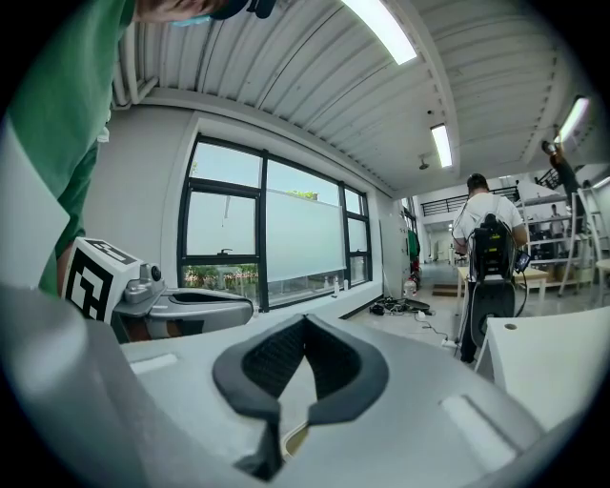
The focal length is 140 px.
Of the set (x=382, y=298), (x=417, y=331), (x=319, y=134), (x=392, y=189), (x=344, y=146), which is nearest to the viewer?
(x=417, y=331)

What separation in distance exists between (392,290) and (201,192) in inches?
145.48

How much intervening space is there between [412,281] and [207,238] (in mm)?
3476

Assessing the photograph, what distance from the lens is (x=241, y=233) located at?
162.1cm

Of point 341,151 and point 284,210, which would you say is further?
point 341,151

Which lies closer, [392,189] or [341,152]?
[341,152]

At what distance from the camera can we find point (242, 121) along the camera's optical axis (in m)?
1.350

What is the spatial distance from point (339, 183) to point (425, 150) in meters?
1.818

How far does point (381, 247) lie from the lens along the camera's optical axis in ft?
9.986

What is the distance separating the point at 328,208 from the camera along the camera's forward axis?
2.586 metres

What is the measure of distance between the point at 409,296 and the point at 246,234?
3.124m

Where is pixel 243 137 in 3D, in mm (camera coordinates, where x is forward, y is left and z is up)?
(1507, 778, 1348)

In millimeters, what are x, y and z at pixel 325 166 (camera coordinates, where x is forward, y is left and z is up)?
(2281, -355, 1326)

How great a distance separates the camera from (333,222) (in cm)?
262.7

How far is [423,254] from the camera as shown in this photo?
581.6 cm

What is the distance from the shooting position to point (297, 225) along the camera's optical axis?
213.8 centimetres

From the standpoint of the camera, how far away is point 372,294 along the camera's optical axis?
8.879 feet
